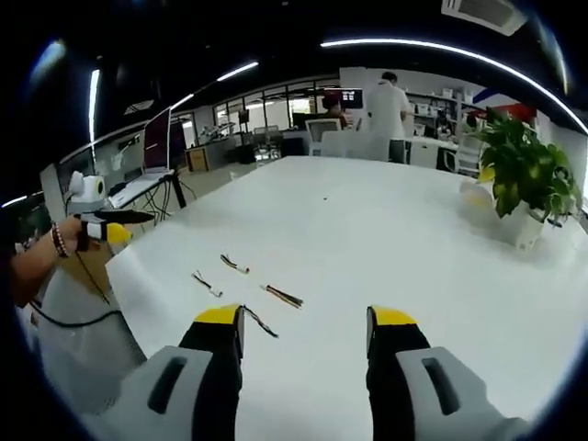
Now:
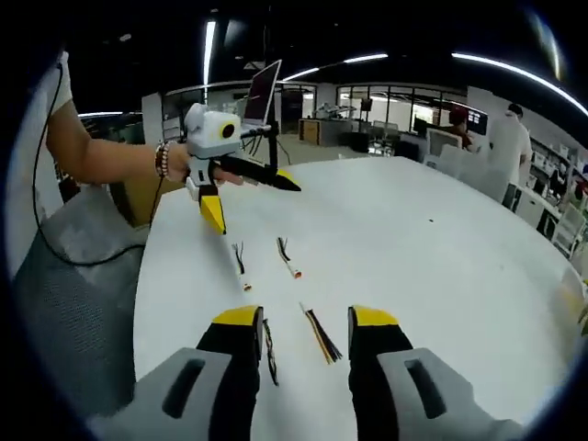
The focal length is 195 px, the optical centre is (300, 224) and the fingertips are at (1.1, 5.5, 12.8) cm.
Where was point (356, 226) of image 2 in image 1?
[271, 225]
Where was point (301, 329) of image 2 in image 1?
[270, 299]
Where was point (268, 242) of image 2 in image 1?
[215, 260]
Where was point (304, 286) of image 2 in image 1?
[256, 276]
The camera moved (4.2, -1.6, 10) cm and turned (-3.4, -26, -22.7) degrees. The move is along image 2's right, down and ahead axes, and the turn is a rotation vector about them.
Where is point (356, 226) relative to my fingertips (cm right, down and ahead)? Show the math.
Same point in image 1: (271, 225)
Lens distortion: small
Corrected for the turn = (271, 225) rotated by (3.4, 26, 22.7) degrees = (364, 220)
Shift in x = 364 - 356 = 8 px, too small to triangulate
Estimated depth ~ 36.3 cm
Right of the camera ~ 10.6 cm
Down from the camera ~ 0.5 cm
Offset = (right, down, depth) - fingertips = (10.6, 0.5, 36.3) - (1.1, 5.5, 12.8) = (9.5, -5.0, 23.5) cm
Between the fingers? no
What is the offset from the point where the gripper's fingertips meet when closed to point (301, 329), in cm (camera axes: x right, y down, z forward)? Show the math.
Same point in image 1: (270, 299)
Lens distortion: too large to triangulate
Estimated depth ~ 19.0 cm
Right of the camera ~ 0.1 cm
Down from the camera ~ 11.5 cm
Offset = (right, down, depth) - fingertips = (0.1, 11.5, 19.0) - (1.1, 5.5, 12.8) = (-1.0, 6.0, 6.2) cm
Between the fingers? no
